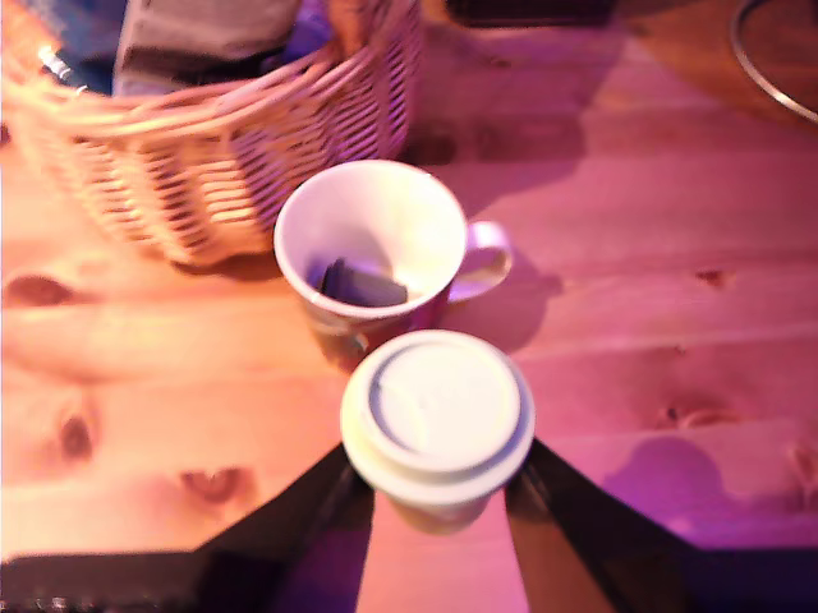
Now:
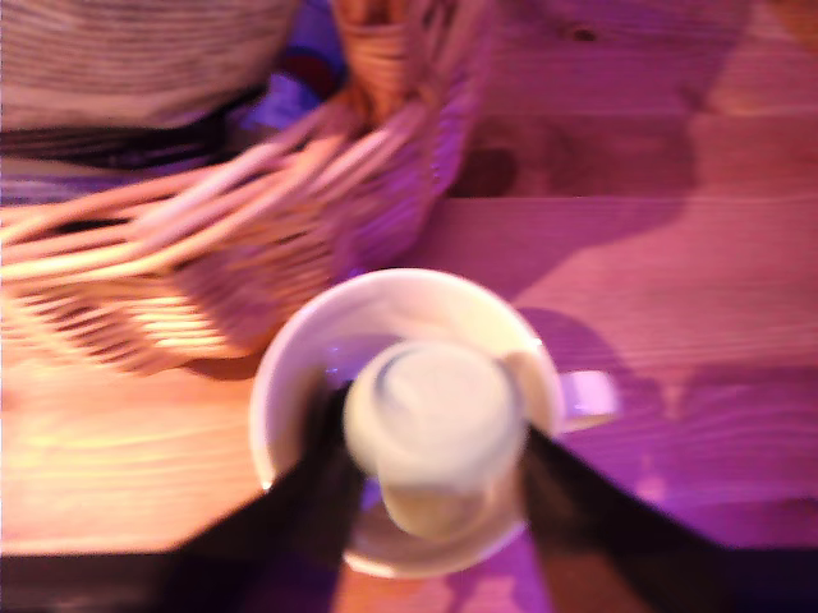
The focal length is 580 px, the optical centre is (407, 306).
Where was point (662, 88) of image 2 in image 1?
[559, 94]
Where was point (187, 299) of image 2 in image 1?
[235, 164]
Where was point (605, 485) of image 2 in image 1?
on the gripper
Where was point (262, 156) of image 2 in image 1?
[282, 73]
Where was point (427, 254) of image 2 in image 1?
hidden
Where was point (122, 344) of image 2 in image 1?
[190, 212]
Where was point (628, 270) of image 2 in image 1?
[537, 207]
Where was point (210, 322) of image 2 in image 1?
[247, 191]
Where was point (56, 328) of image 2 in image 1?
[155, 187]
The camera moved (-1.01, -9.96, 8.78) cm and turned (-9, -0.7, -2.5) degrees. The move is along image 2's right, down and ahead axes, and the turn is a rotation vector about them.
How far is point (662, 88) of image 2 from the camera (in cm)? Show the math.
In image 1: (559, 94)
Lens distortion: small
Corrected for the turn = (559, 94) rotated by (9, 0.7, 2.5) degrees = (590, -10)
Disparity in y = -10 - 88 = -98 px
Pixels from centre = -10 - 306 = -316 px
Depth = (focal length * move down - pixels from centre * move ahead) / disparity = (580 * (-9.96) - (-316) * 8.78) / (-98) = (-5776.8 - (-2774.48)) / (-98) = -3002.32 / (-98) = 30.6 cm
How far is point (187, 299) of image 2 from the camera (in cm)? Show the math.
In image 1: (235, 164)
Lens distortion: small
Corrected for the turn = (235, 164) rotated by (9, 0.7, 2.5) degrees = (242, 56)
Disparity in y = 56 - 299 = -243 px
Pixels from centre = 56 - 306 = -250 px
Depth = (focal length * move down - pixels from centre * move ahead) / disparity = (580 * (-9.96) - (-250) * 8.78) / (-243) = (-5776.8 - (-2195)) / (-243) = -3581.8 / (-243) = 14.7 cm
